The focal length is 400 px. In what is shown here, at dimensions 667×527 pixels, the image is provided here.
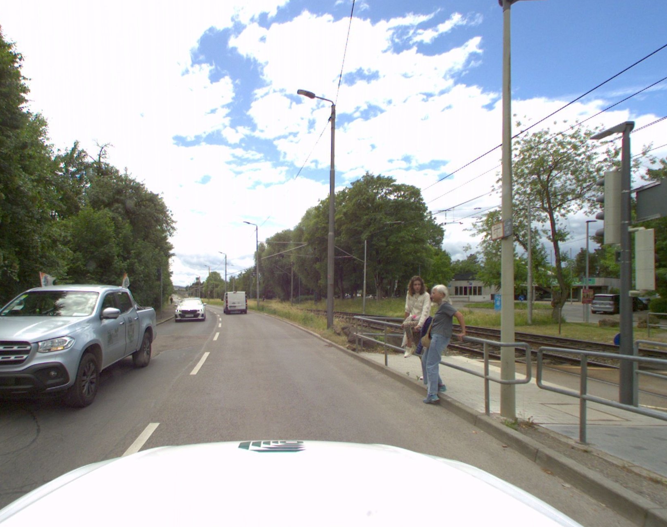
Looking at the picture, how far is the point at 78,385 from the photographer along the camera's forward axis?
5.03 m

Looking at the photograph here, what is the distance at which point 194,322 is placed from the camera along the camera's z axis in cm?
2339

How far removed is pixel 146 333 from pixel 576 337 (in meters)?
17.4

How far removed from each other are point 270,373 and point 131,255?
1721cm

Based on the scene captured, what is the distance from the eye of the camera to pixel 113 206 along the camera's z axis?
24.9 meters

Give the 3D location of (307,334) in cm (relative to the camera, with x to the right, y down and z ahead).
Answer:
(-107, 264, 1479)

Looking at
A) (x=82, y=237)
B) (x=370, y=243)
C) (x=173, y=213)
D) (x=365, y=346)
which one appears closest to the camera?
(x=365, y=346)

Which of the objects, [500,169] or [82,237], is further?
[82,237]

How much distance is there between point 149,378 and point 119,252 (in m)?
16.2

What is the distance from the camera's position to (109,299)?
6.42 meters

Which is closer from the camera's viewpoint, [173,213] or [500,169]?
[500,169]

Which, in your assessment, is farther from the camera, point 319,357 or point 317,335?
point 317,335

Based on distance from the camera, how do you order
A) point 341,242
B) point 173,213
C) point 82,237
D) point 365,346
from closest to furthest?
point 365,346
point 82,237
point 173,213
point 341,242

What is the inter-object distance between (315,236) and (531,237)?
122 ft

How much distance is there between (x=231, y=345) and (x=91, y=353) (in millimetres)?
6500

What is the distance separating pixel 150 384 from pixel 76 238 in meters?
16.2

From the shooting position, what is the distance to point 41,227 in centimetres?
1100

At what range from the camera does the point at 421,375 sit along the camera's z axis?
619 centimetres

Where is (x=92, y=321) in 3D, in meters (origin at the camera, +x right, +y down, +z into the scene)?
(-3.67, 0.85, 5.48)

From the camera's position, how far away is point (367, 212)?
169ft

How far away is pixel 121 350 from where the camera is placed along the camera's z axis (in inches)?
257

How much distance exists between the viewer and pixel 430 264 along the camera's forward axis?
68.2 meters

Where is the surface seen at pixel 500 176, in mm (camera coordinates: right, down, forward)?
(1956, -1028, 5331)
